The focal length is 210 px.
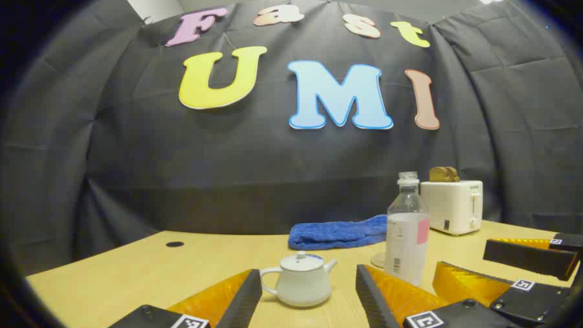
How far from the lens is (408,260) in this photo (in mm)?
230

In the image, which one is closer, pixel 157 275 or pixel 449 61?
pixel 157 275

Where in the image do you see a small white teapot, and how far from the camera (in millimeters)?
(301,279), 243 millimeters

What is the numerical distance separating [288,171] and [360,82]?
1.577 ft

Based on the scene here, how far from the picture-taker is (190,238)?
0.597m

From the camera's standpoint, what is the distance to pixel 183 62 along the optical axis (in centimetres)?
73.1

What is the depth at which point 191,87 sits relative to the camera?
2.321 feet

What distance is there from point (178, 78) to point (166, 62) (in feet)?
0.550

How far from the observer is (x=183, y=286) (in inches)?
10.80

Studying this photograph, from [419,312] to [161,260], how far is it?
52.8 centimetres

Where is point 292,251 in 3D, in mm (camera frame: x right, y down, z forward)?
(1, 262, 505)

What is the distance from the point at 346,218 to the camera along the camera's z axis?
676 mm

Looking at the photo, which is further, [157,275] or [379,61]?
[379,61]

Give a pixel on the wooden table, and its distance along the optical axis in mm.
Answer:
(149, 267), 328 mm

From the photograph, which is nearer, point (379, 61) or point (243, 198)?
point (243, 198)

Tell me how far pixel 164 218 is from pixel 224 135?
430mm

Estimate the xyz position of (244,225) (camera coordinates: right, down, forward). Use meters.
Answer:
(-0.164, 0.237, 0.673)

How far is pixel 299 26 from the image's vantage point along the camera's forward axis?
778 mm

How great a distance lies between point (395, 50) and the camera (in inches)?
29.98

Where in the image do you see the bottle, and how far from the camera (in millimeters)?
[408, 231], 237 millimeters
